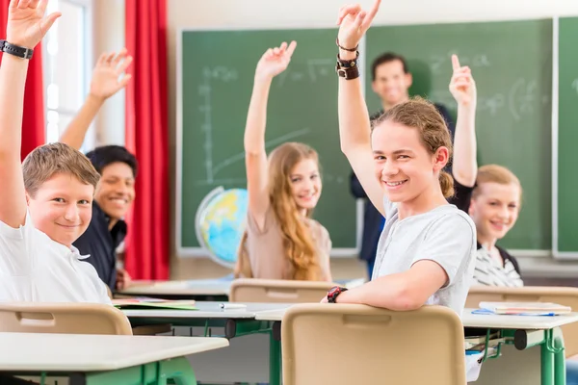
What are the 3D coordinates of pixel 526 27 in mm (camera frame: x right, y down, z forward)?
(1549, -1077, 5793)

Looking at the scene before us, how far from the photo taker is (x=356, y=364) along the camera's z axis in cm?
207

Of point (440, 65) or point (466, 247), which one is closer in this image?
point (466, 247)

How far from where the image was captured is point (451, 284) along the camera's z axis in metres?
2.04

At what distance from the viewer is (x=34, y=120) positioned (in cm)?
465

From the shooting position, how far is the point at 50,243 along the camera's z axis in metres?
2.58

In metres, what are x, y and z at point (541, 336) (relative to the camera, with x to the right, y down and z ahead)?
(0.74, 0.42, 2.58)

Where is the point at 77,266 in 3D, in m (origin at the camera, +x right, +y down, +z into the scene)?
(-0.63, 0.22, 2.64)

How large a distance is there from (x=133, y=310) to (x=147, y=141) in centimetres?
351

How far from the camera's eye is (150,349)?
167cm

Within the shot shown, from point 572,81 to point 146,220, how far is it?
9.73 feet

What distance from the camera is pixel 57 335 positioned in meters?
1.98

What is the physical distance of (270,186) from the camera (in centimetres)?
399

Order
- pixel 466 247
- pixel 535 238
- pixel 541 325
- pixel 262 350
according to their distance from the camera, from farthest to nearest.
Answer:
pixel 535 238 > pixel 262 350 > pixel 541 325 > pixel 466 247

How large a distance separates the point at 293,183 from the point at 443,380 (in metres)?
2.10

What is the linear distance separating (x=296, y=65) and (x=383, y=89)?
0.70m

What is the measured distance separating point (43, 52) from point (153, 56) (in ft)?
3.18

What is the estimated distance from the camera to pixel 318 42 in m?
6.14

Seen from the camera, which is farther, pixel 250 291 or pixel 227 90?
pixel 227 90

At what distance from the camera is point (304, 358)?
213cm

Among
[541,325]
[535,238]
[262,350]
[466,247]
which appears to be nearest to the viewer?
[466,247]

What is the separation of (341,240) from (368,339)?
4.02m

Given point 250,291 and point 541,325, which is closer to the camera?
point 541,325
